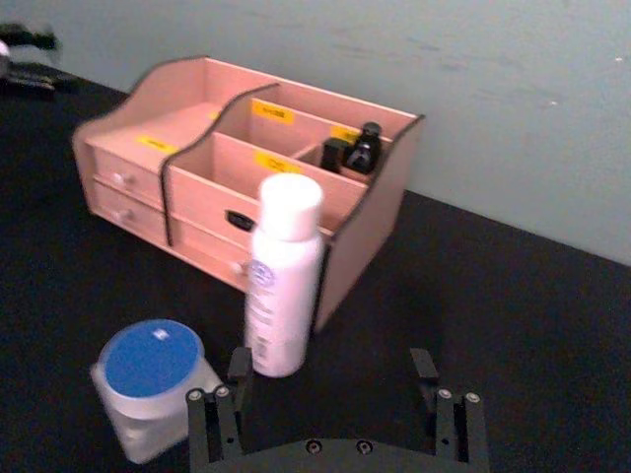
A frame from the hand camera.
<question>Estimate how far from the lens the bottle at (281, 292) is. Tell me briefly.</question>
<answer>Looking through the camera, the bottle at (281, 292) is about 231 mm away.</answer>
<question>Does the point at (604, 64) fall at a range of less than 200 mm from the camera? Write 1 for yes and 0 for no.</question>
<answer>0</answer>
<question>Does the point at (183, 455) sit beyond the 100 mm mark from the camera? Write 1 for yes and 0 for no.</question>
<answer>1</answer>
